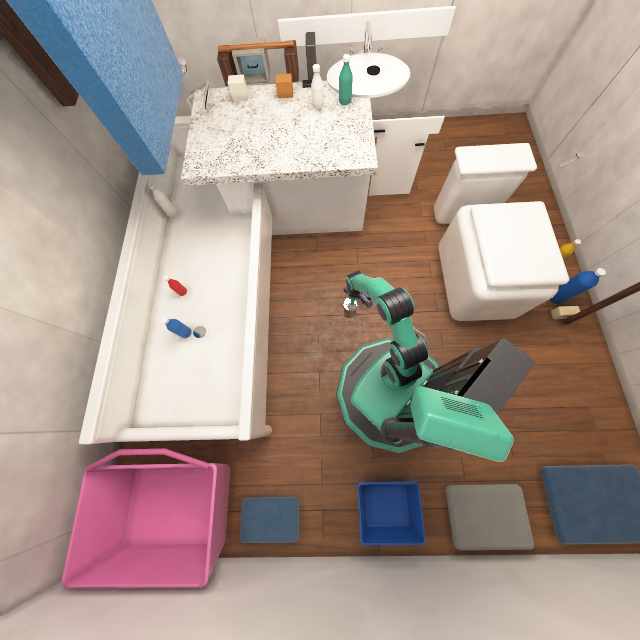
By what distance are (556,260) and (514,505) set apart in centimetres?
122.2

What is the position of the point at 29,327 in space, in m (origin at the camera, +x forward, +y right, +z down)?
(1.218, -1.188, 0.031)

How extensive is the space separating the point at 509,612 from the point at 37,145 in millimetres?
2576

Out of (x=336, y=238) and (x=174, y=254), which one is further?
(x=336, y=238)

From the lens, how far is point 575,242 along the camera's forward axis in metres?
1.749

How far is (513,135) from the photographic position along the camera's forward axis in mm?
2319

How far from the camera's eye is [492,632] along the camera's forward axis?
92.8 centimetres

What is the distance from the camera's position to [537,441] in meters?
1.610

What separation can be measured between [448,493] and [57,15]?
2.249 meters

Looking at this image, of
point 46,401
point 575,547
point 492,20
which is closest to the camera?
point 46,401

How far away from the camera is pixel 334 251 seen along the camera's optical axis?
205.5 centimetres

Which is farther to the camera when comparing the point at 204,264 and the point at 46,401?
the point at 204,264

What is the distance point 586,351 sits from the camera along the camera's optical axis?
1.754 meters

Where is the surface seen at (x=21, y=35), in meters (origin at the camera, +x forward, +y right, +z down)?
(1.161, -1.164, -1.110)

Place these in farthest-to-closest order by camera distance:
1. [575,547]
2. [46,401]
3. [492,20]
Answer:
[492,20], [575,547], [46,401]

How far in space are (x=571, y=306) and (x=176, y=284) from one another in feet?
7.452

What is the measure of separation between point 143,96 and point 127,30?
0.187m

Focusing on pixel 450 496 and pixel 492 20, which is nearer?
pixel 450 496

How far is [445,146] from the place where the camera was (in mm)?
2315

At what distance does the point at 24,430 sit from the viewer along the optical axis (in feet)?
3.879

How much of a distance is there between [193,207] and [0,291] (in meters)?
1.087

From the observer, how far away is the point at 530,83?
7.240 feet

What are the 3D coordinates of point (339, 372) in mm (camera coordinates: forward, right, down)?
(1781, 117, 314)
